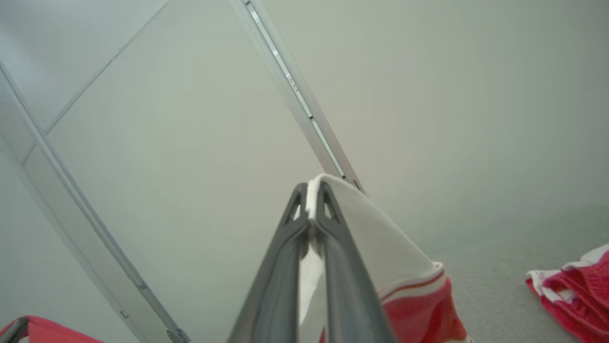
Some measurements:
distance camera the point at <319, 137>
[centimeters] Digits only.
69.9
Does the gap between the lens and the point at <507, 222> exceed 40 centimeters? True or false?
true
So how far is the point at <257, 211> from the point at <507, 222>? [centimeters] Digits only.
74.3
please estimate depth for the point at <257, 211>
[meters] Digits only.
0.802
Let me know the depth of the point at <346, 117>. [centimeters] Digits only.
67.2
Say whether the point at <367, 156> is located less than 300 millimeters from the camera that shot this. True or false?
false
